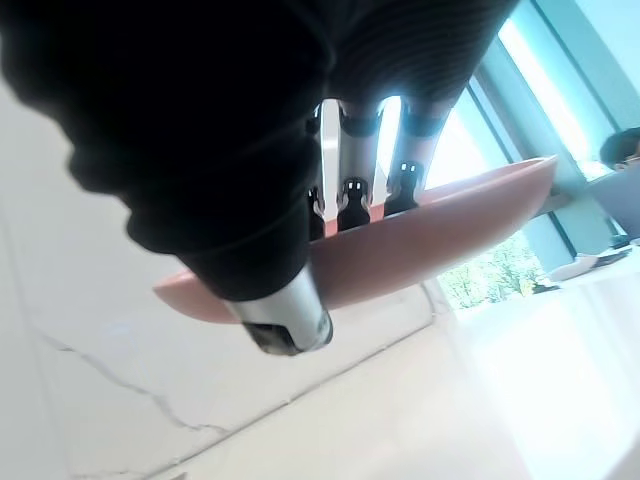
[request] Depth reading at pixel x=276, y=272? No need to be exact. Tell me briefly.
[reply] The image puts pixel x=276, y=272 at a depth of 3 inches.
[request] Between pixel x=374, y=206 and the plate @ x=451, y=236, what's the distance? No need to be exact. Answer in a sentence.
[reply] Measured in 3D, the distance from pixel x=374, y=206 to the plate @ x=451, y=236 is 2 inches.
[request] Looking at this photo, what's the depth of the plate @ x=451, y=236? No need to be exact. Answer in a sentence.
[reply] The distance between the lens and the plate @ x=451, y=236 is 3 inches.
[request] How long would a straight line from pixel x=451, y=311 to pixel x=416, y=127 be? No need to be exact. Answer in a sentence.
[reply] Pixel x=416, y=127 lies at a distance from pixel x=451, y=311 of about 31 inches.
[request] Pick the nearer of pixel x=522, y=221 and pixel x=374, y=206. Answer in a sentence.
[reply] Between pixel x=522, y=221 and pixel x=374, y=206, the lens is nearest to pixel x=522, y=221.
